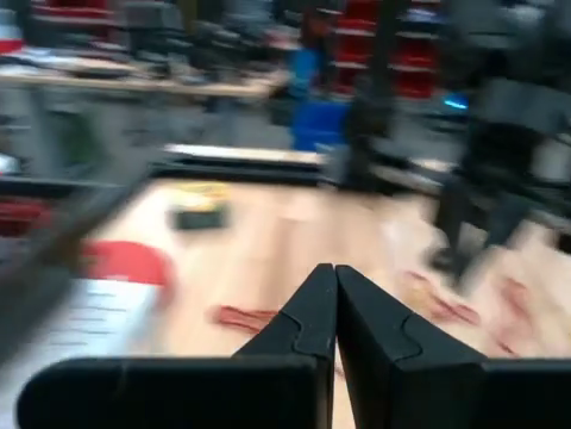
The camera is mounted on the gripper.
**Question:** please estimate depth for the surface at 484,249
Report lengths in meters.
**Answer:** About 0.261 m.

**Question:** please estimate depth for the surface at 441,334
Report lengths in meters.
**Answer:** About 0.065 m.

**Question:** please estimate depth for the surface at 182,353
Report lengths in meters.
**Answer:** About 0.349 m.

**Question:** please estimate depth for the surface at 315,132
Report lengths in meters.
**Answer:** About 2.017 m.

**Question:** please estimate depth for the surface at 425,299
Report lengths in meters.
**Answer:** About 0.414 m.

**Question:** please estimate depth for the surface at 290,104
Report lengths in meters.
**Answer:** About 2.246 m.

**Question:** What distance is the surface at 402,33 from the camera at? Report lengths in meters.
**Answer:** About 0.555 m.

